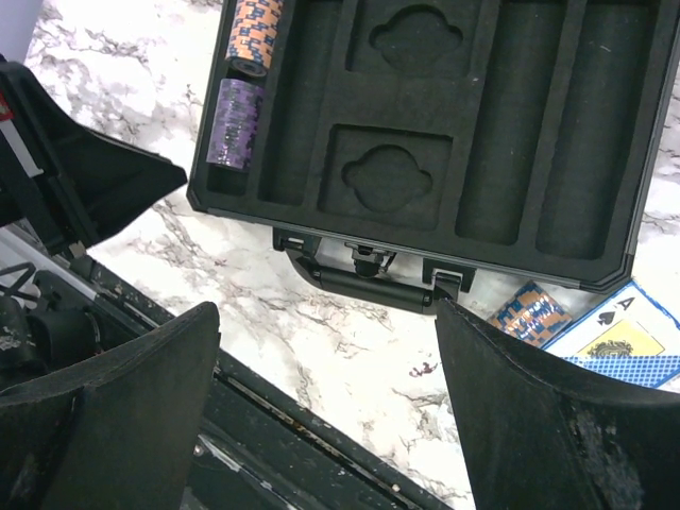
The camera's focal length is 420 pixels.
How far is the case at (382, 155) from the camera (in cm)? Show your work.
Real size ≈ 33.2 cm
Endpoints: (196, 155), (655, 155)
Size in pixels = 655 - 196 = 459 px
Distance from the camera = focal length · real size / size in pixels = 420 · 33.2 / 459 = 30.4 cm
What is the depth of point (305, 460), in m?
0.39
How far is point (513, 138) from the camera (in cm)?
29.2
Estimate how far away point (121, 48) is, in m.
0.45
